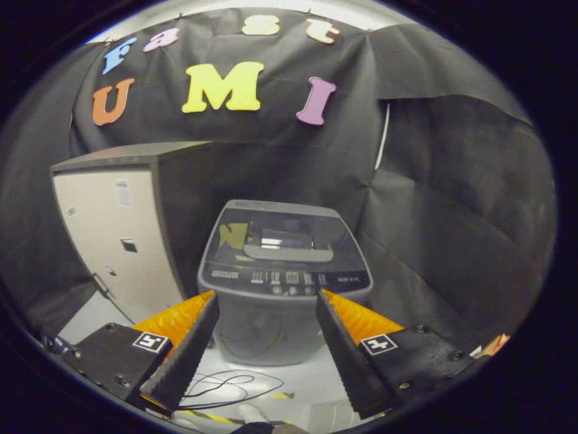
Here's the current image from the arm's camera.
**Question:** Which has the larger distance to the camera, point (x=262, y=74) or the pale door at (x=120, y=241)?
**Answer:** point (x=262, y=74)

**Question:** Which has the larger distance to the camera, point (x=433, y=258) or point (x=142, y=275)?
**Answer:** point (x=433, y=258)

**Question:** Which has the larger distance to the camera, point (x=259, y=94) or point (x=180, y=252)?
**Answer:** point (x=259, y=94)

